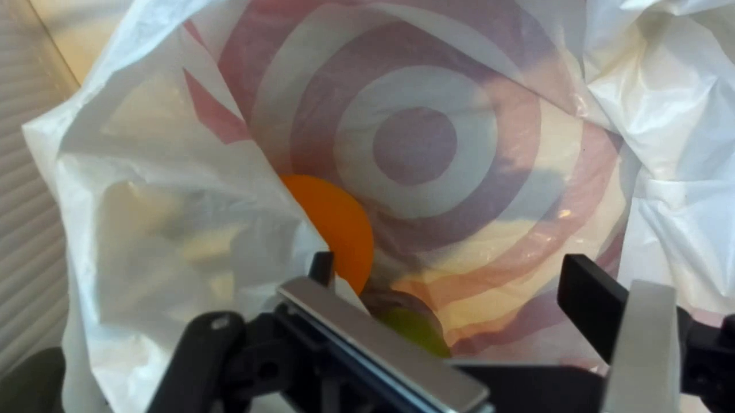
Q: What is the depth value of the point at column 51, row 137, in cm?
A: 12.4 cm.
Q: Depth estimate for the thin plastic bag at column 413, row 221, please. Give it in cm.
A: 24.2 cm.
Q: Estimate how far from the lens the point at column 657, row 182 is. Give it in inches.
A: 8.0 in.
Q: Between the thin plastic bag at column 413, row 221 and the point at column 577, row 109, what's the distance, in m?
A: 0.103 m.
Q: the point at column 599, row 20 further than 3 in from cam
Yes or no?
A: Yes.
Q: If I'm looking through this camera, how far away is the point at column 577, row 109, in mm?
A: 214 mm.
